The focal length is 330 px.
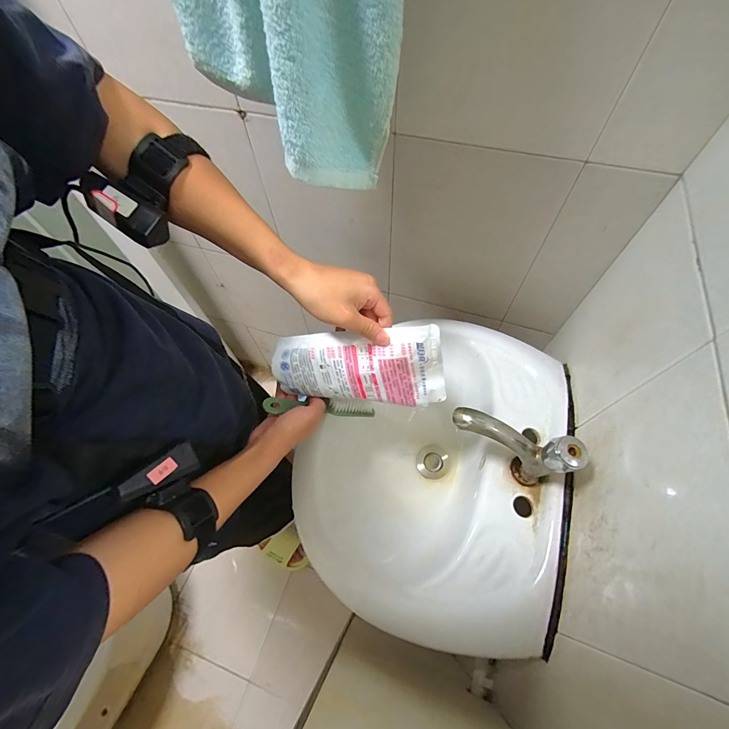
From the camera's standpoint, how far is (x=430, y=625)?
1.346 feet

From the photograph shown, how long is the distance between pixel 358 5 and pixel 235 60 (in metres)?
0.155

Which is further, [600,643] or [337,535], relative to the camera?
[337,535]

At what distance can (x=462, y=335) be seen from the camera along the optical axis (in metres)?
0.602

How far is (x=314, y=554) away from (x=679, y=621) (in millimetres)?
380

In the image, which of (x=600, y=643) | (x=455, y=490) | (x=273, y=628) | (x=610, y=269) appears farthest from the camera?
(x=273, y=628)

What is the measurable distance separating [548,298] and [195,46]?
0.600 m

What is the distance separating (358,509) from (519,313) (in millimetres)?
477

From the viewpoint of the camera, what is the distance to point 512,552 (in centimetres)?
42.7

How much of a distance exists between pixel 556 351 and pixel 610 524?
1.099 ft

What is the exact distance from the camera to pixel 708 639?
221 millimetres

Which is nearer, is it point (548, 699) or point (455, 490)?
point (548, 699)

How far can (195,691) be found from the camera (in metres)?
0.931

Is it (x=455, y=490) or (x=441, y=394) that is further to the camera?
(x=455, y=490)

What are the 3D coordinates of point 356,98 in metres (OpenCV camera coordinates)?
(-0.007, -0.246, 0.309)

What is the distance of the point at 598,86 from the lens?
347 mm

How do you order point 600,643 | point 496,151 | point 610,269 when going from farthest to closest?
point 610,269 → point 496,151 → point 600,643

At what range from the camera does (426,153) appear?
1.558 feet

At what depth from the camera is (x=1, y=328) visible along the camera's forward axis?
0.702 ft

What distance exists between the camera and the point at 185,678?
945mm

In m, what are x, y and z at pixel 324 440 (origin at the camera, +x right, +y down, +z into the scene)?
(-0.063, 0.121, 0.530)

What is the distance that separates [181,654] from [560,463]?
3.943 ft

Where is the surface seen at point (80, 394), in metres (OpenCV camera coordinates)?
(-0.227, 0.024, 0.268)
